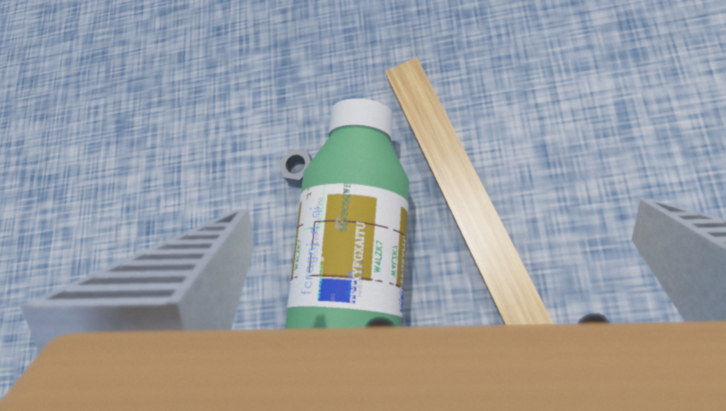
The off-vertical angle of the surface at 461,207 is 90°.
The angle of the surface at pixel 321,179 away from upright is 67°.
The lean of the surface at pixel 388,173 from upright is 43°.
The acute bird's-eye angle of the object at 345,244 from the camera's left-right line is 85°.
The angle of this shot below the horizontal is 69°.
